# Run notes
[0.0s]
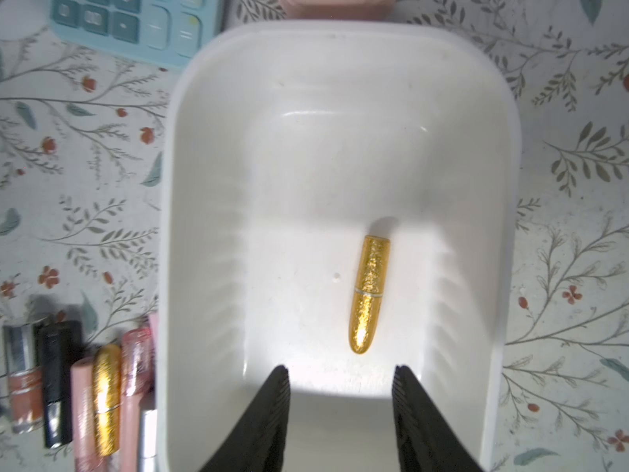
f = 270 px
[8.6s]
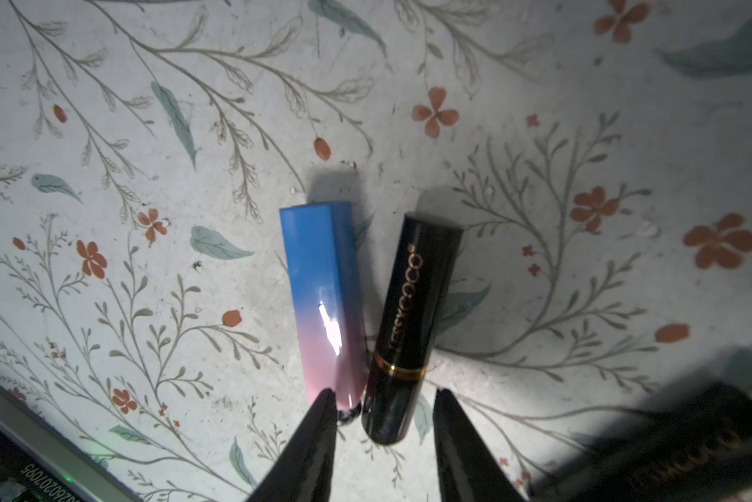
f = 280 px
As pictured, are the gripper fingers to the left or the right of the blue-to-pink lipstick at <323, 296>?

right

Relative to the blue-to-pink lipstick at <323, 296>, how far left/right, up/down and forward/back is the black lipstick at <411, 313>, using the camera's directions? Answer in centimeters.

2.9 cm right, then 0.4 cm down, then 0.4 cm back

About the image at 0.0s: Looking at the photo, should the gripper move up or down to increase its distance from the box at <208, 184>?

down

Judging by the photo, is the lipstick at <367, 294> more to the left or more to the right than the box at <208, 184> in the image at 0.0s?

right

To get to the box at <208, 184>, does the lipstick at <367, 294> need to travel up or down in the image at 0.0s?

up

